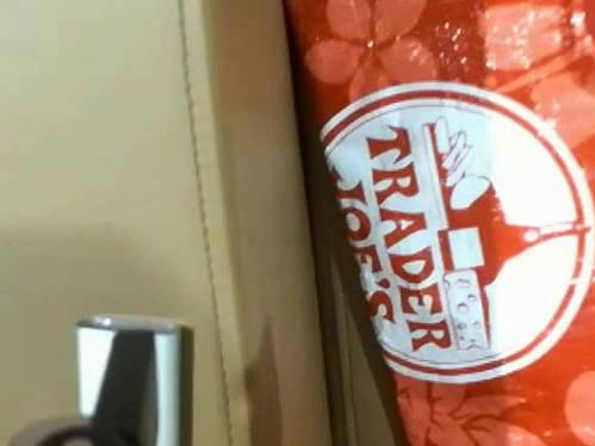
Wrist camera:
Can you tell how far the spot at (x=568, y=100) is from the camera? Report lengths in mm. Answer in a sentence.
From where the picture was taken, the spot at (x=568, y=100) is about 433 millimeters away.
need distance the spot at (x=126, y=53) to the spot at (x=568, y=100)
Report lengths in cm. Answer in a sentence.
The real-world distance between the spot at (x=126, y=53) and the spot at (x=568, y=100) is approximately 26.0 centimeters.
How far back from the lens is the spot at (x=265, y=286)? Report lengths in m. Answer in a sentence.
The spot at (x=265, y=286) appears at a camera distance of 0.307 meters.
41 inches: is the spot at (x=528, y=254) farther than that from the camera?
No
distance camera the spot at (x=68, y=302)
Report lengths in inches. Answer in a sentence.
The z-distance from the camera to the spot at (x=68, y=302) is 10.3 inches.
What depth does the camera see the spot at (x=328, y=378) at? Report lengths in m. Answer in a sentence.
The z-distance from the camera to the spot at (x=328, y=378) is 0.543 meters.
